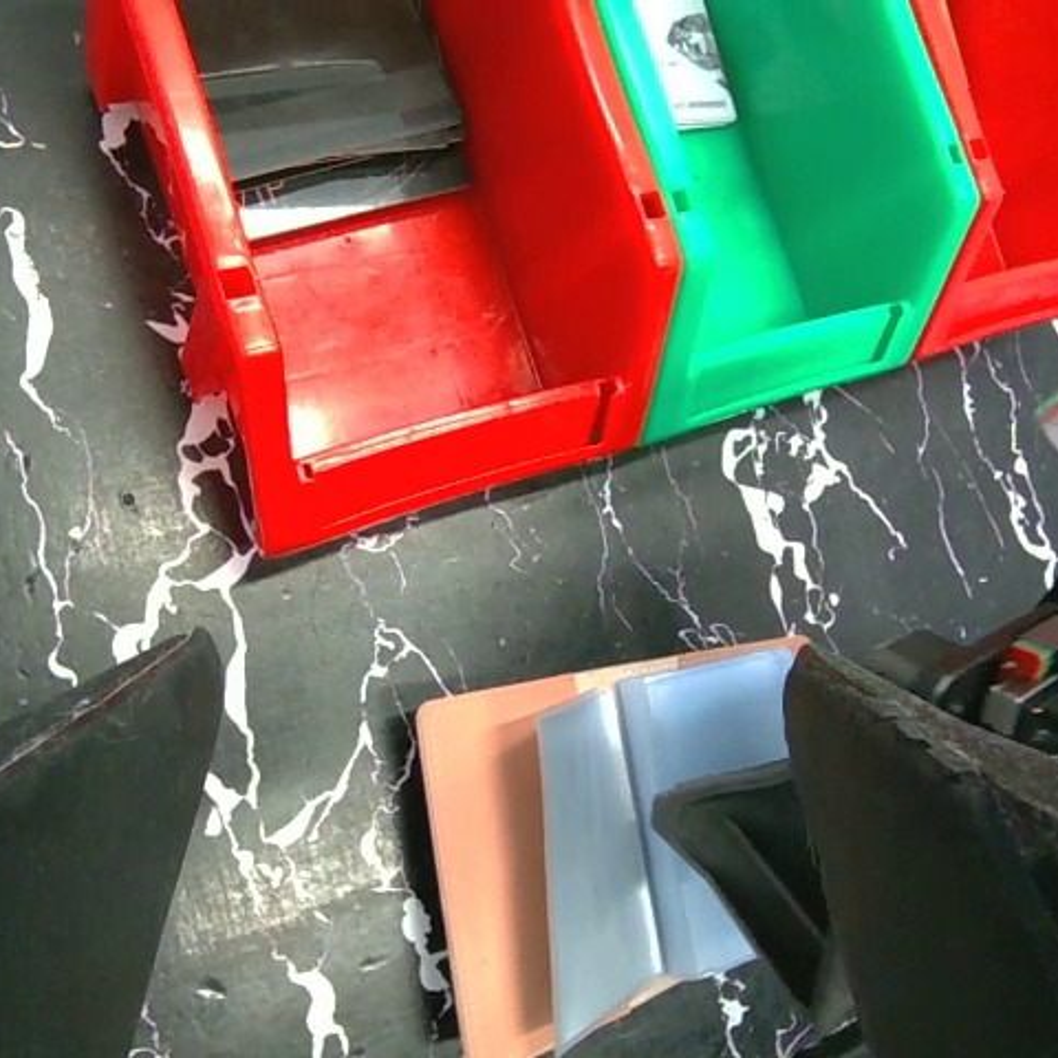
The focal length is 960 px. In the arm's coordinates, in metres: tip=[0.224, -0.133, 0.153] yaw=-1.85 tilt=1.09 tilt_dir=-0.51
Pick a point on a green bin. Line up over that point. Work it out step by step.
Green bin: pixel (794, 265)
Where the gripper would land: (300, 670)
Offset right in the picture ≈ 0.180 m
Offset up in the picture ≈ 0.156 m
Picture right, in the arm's axes = (cos(yaw), sin(yaw)) = (cos(-1.85), sin(-1.85)) = (-0.276, -0.961)
Picture up, in the arm's axes = (-sin(yaw), cos(yaw)) = (0.961, -0.276)
Move = offset right * picture right + offset up * picture up = 0.180 * (-0.276, -0.961) + 0.156 * (0.961, -0.276) = (0.100, -0.216) m
Target = tip + move = (0.224, -0.133) + (0.100, -0.216) = (0.324, -0.349) m
Distance to move = sqrt(0.100^2 + (-0.216)^2) = 0.238 m
Lined up before the move (within 0.02 m)? 0.238 >= 0.02, so no
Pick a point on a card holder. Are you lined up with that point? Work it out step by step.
Card holder: pixel (501, 865)
Where the gripper would land: (300, 670)
Offset right in the picture ≈ 0.055 m
Offset up in the picture ≈ -0.055 m
Picture right, in the arm's axes = (cos(yaw), sin(yaw)) = (cos(-1.85), sin(-1.85)) = (-0.276, -0.961)
Picture up, in the arm's axes = (-sin(yaw), cos(yaw)) = (0.961, -0.276)
Move = offset right * picture right + offset up * picture up = 0.055 * (-0.276, -0.961) + (-0.055) * (0.961, -0.276) = (-0.068, -0.038) m
Target = tip + move = (0.224, -0.133) + (-0.068, -0.038) = (0.156, -0.171) m
Distance to move = sqrt((-0.068)^2 + (-0.038)^2) = 0.078 m
Lined up (within 0.02 m)? 0.078 >= 0.02, so no
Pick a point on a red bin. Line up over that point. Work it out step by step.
Red bin: pixel (430, 331)
Where the gripper would land: (300, 670)
Offset right in the picture ≈ 0.037 m
Offset up in the picture ≈ 0.107 m
Picture right, in the arm's axes = (cos(yaw), sin(yaw)) = (cos(-1.85), sin(-1.85)) = (-0.276, -0.961)
Picture up, in the arm's axes = (-sin(yaw), cos(yaw)) = (0.961, -0.276)
Move = offset right * picture right + offset up * picture up = 0.037 * (-0.276, -0.961) + 0.107 * (0.961, -0.276) = (0.093, -0.065) m
Target = tip + move = (0.224, -0.133) + (0.093, -0.065) = (0.317, -0.198) m
Distance to move = sqrt(0.093^2 + (-0.065)^2) = 0.113 m
Lined up before the move (within 0.02 m)? 0.113 >= 0.02, so no
